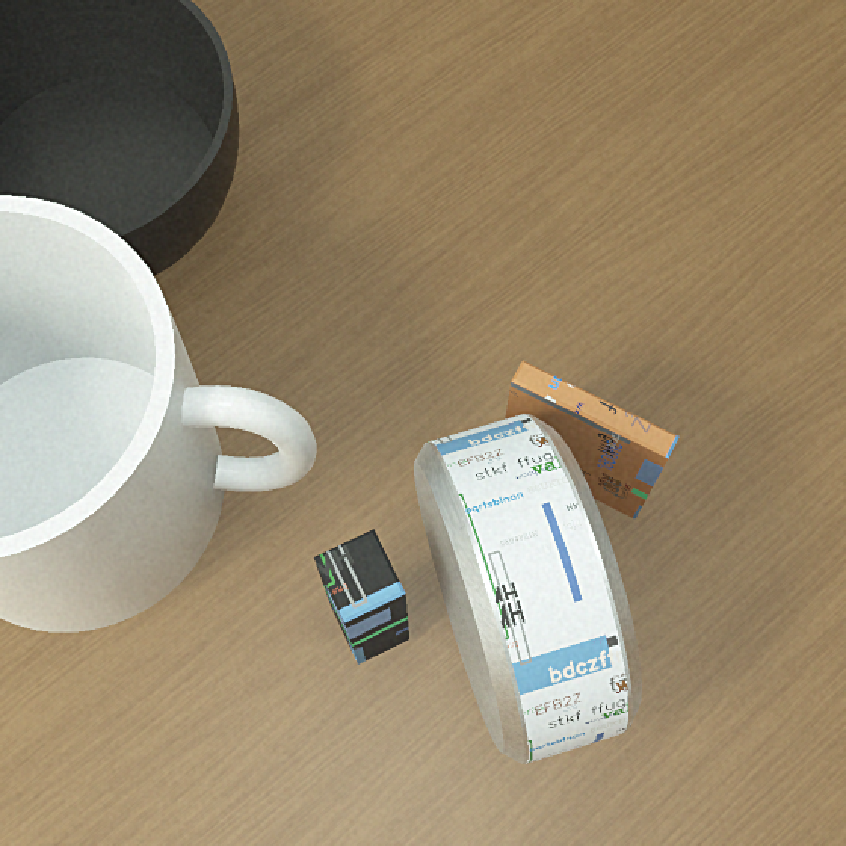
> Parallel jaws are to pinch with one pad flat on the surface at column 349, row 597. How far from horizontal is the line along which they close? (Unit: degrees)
approximately 90 degrees
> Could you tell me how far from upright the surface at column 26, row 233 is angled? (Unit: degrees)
approximately 0 degrees
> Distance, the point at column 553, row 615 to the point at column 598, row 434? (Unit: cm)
approximately 7 cm
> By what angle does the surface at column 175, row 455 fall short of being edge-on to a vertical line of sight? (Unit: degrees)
approximately 1 degree
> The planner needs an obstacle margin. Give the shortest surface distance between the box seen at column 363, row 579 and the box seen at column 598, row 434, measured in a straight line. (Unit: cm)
approximately 5 cm
